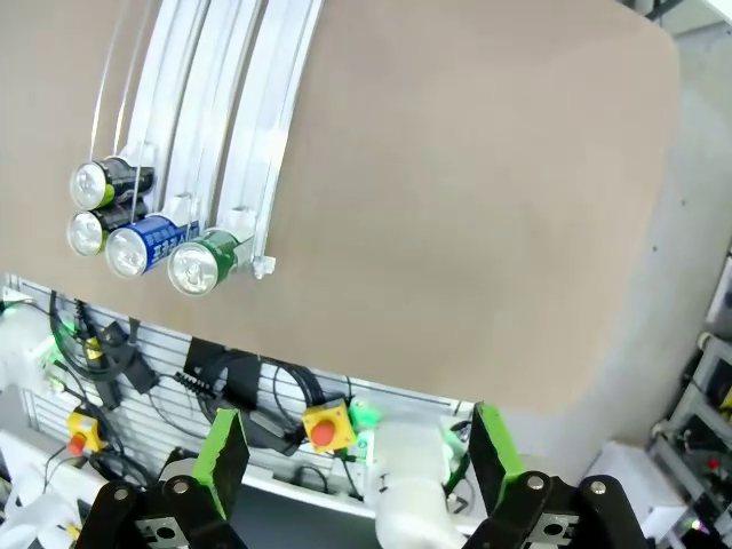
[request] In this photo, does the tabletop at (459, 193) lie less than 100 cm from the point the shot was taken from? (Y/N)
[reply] Y
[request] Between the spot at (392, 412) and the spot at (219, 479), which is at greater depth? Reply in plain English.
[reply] The spot at (392, 412), it's more distant.
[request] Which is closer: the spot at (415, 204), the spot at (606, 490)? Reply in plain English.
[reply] The spot at (606, 490) is in front.
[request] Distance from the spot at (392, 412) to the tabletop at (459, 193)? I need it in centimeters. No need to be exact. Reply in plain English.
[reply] Roughly 43 cm in a straight line.
